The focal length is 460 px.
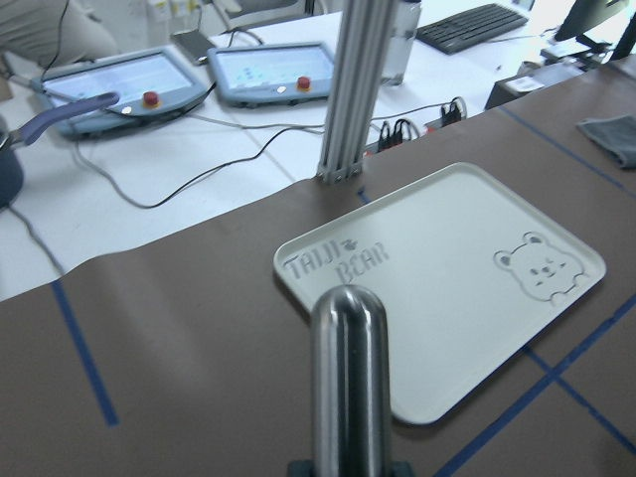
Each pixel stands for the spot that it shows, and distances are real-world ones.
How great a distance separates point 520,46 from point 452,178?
0.892 metres

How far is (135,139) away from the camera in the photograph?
878mm

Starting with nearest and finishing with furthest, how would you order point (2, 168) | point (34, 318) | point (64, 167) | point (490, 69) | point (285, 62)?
point (34, 318)
point (2, 168)
point (64, 167)
point (285, 62)
point (490, 69)

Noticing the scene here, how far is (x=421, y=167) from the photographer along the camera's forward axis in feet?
2.406

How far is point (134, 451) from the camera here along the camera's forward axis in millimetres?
402

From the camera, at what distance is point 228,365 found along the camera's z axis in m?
0.468

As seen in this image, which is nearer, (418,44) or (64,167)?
(64,167)

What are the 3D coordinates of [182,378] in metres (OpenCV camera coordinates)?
(-0.133, 0.134, 0.453)

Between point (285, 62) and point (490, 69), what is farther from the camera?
point (490, 69)

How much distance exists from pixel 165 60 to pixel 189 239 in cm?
63.5

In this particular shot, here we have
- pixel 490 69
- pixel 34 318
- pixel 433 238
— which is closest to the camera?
pixel 34 318

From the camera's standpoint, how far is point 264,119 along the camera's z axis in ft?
3.166

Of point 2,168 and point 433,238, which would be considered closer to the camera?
point 433,238

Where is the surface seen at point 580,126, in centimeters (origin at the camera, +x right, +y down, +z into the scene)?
(49.5, -21.6, 87.1)

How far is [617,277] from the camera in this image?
612 millimetres

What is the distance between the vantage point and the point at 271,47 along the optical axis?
3.685 feet

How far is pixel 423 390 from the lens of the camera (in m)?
0.469

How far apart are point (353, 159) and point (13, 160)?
0.538 meters

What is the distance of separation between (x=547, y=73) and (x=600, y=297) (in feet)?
2.344

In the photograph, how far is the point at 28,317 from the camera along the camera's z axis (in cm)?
48.2

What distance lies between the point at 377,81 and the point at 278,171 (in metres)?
0.313

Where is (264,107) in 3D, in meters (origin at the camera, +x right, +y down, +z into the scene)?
(-0.116, -0.288, 0.997)

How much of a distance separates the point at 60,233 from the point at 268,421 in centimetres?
47.5
